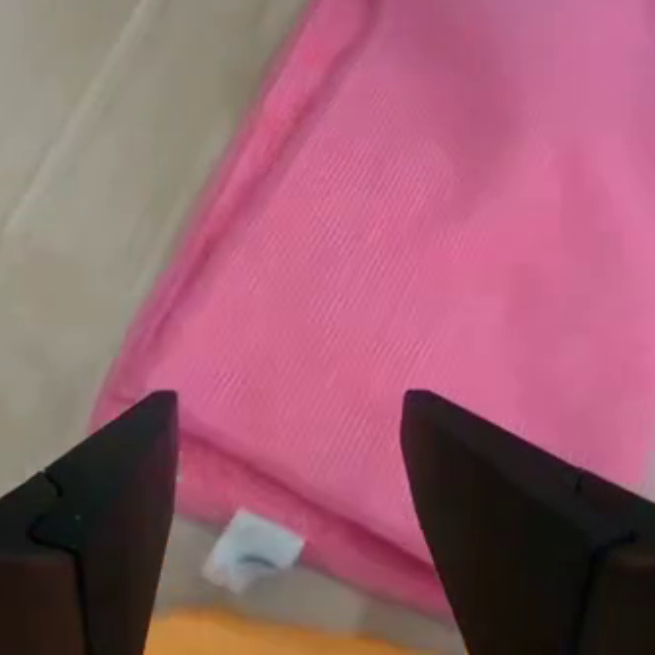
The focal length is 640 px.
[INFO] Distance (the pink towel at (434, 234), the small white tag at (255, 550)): 5 in
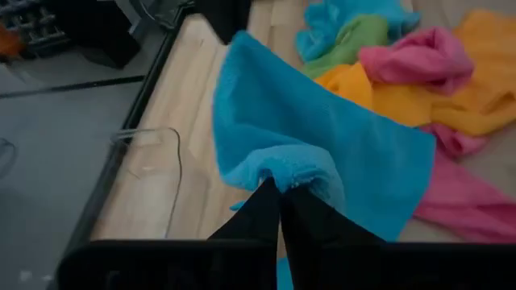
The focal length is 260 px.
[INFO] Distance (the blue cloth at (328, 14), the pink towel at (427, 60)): 11 in
